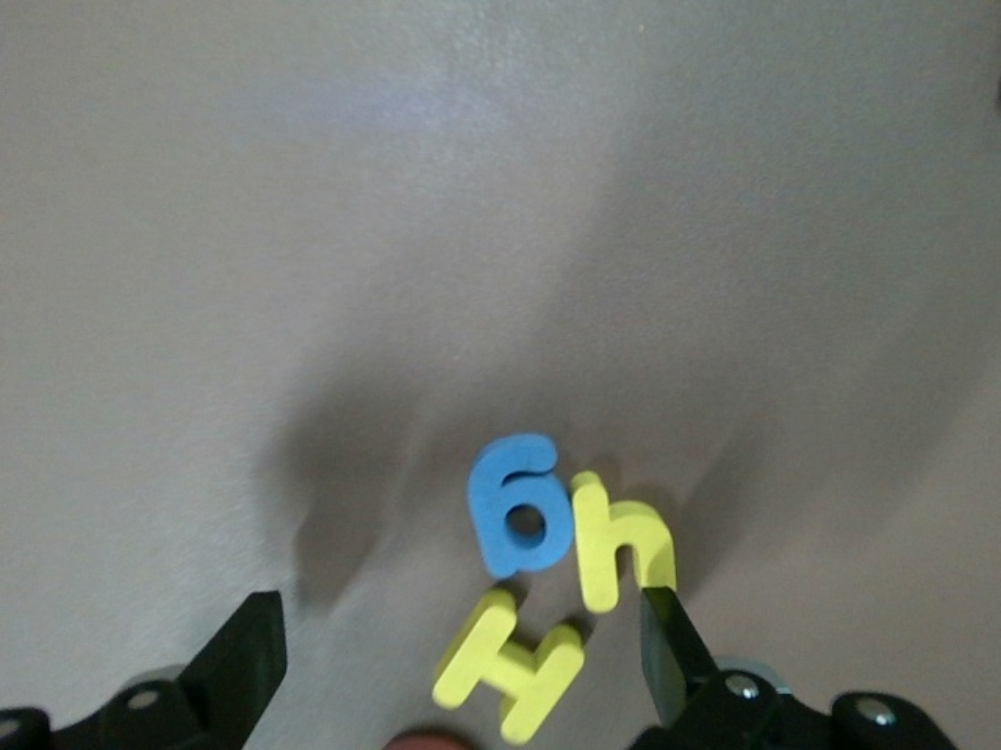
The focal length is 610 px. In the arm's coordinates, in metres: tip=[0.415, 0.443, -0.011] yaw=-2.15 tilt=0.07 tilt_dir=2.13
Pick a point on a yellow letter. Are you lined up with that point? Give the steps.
Yellow letter: pixel (480, 655)
Where the gripper would land: (464, 597)
Gap right in the picture ≈ 0.005 m
Gap up in the picture ≈ -0.005 m
Picture right, in the arm's axes = (cos(yaw), sin(yaw)) = (cos(-2.15), sin(-2.15)) = (-0.547, -0.837)
Picture up, in the arm's axes = (-sin(yaw), cos(yaw)) = (0.837, -0.547)
Move = gap right · picture right + gap up · picture up = 0.005 · (-0.547, -0.837) + (-0.005) · (0.837, -0.547) = (-0.007, -0.001) m
Target = tip + move = (0.415, 0.443) + (-0.007, -0.001) = (0.408, 0.442) m
Distance to move = √((-0.007)² + (-0.001)²) = 0.007 m
Lined up (within 0.02 m)? 0.007 < 0.02, so yes
